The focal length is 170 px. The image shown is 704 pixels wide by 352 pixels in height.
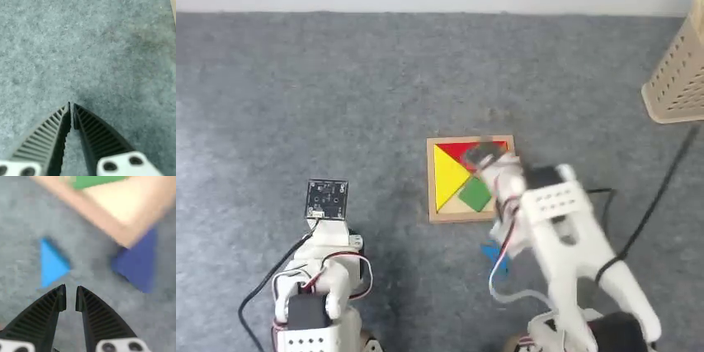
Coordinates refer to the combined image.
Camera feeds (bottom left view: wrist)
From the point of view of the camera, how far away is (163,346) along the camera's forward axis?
0.672 ft

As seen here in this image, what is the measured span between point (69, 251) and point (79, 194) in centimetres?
4.7

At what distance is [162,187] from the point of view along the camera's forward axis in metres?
0.119

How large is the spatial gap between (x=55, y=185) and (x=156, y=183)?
6.9cm

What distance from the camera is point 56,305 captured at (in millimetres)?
106

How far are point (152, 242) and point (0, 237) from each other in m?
0.126

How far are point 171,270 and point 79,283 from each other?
83 mm

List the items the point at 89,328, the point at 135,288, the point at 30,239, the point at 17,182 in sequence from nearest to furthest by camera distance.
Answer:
the point at 89,328, the point at 17,182, the point at 30,239, the point at 135,288

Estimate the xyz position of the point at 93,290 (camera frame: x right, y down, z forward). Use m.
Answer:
(0.005, 0.026, 0.163)

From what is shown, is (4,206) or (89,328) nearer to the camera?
(89,328)

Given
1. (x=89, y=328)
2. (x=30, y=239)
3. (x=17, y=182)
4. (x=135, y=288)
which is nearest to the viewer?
(x=89, y=328)

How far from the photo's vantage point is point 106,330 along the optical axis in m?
0.086

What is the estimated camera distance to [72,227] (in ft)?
0.436

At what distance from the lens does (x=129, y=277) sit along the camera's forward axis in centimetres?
15.2

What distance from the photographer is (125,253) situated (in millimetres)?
140

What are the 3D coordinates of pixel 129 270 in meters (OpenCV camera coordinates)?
(0.036, 0.006, 0.149)

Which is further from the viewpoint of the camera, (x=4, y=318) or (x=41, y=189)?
(x=4, y=318)

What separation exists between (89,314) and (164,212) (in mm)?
94

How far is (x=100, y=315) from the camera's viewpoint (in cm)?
9.7

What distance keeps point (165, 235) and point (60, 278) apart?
0.096m

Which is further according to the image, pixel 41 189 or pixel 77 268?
pixel 77 268

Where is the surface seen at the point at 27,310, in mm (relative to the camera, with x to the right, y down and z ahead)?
(-35, 27, 94)

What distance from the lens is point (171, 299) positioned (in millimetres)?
171
